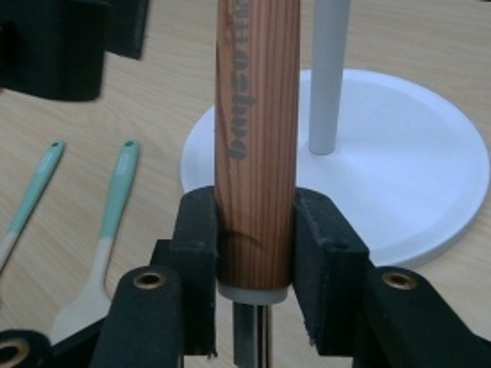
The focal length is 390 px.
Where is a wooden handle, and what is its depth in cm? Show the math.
Pixel: (259, 13)
Edges: (217, 133), (295, 135)
Apparent span = √((295 - 217)² + (135 - 133)²) = 78 px
True span ≈ 1.7 cm
Depth = focal length · true span / apparent span = 390 · 1.7 / 78 = 8.5 cm
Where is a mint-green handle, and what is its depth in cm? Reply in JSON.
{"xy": [47, 165], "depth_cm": 32.6}
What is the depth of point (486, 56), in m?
0.342
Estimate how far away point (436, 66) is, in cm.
34.3
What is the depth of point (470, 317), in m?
0.195
